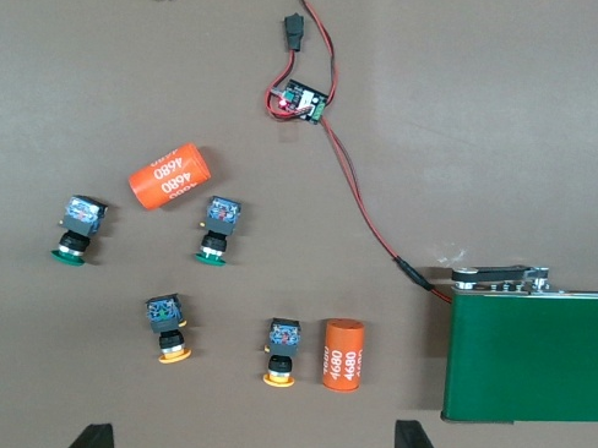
Q: Say the depth of point [489, 382].
A: 53.4 cm.
Q: Is it more than 100 cm from the camera to point [255, 179]?
A: No.
Q: From where this photo was taken, how far away is point [351, 76]?
A: 56.0 cm.
Q: Distance of point [169, 337] from the lens?
A: 55.6 cm.
Q: What distance separates point [590, 29] from point [255, 179]?
A: 42.4 cm.
Q: Estimate the real-world distance between point [576, 339] and point [351, 76].
A: 39.4 cm.
